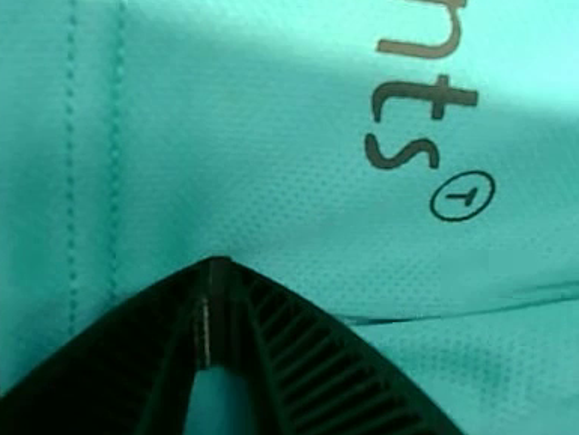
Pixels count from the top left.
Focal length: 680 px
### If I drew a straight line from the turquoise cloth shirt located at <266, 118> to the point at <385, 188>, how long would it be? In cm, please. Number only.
2.8

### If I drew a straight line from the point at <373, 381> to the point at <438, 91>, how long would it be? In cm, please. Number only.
5.8

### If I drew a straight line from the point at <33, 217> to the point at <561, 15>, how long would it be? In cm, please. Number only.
10.4

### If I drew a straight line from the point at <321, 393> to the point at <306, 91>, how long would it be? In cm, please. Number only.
5.3

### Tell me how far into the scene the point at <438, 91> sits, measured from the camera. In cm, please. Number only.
12.7

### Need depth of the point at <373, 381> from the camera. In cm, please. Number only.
9.6

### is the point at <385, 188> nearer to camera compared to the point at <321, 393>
Nope.

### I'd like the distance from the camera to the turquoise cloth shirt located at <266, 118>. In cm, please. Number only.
12.2

